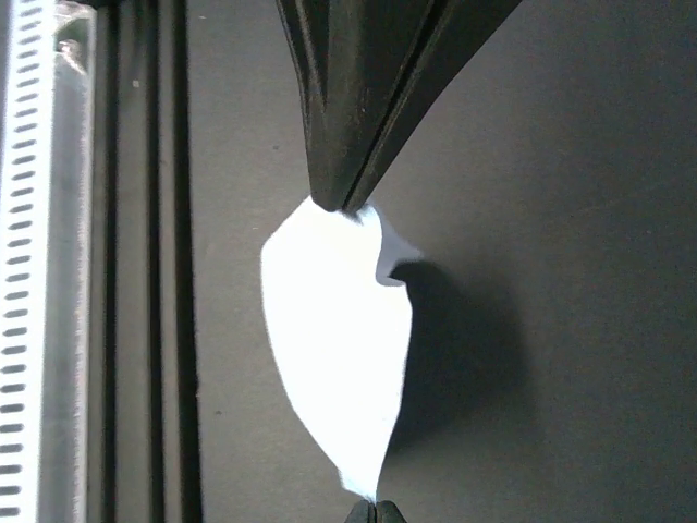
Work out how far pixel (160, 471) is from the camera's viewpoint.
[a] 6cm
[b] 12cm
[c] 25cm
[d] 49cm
c
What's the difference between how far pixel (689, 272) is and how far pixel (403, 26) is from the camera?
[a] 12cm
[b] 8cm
a
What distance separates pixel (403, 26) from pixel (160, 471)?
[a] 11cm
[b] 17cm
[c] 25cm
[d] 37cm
c
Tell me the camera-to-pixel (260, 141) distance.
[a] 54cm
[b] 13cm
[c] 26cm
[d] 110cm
c
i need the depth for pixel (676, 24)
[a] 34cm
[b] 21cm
b
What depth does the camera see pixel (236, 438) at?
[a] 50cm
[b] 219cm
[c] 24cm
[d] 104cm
c
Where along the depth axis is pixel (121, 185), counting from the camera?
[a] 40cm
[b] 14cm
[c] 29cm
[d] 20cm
c
